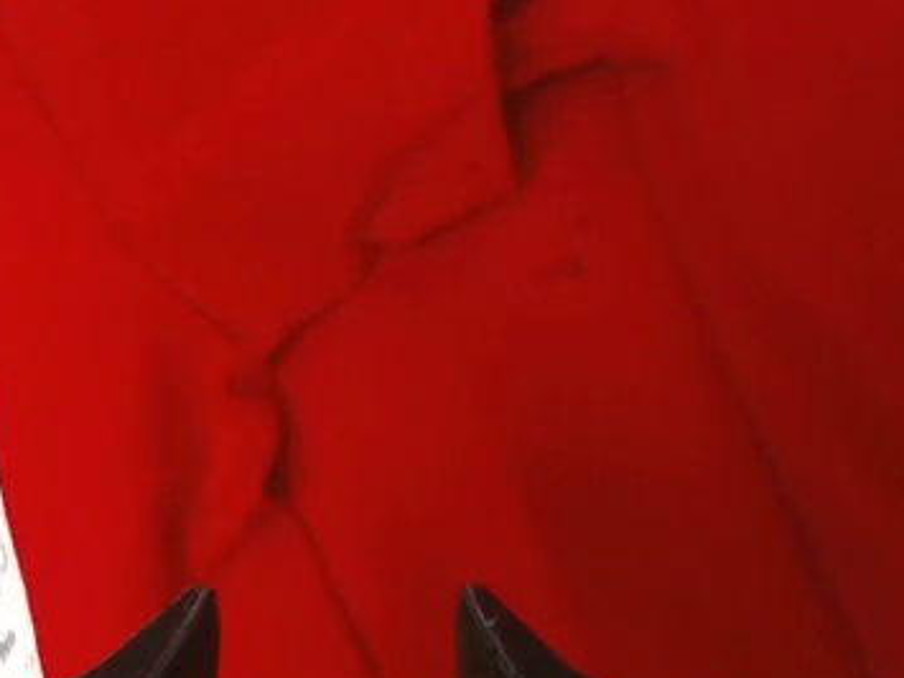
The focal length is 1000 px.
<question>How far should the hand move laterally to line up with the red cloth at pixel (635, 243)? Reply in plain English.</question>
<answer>Measured left/right from the fingertips, the red cloth sits 5.6 cm right.</answer>
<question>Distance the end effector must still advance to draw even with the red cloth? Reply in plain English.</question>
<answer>Along the gripper's pointing direction, the red cloth lies ahead of the fingertips by 7.5 cm.</answer>
